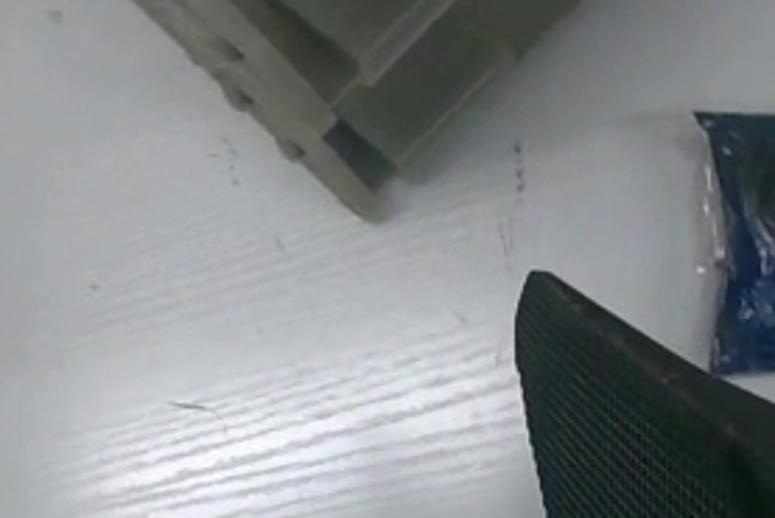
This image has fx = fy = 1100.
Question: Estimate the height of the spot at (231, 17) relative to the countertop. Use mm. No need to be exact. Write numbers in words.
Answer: one hundred forty-five millimetres

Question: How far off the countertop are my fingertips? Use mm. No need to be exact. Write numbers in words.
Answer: two hundred fifty millimetres

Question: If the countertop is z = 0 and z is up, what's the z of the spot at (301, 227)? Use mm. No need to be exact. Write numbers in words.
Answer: zero millimetres

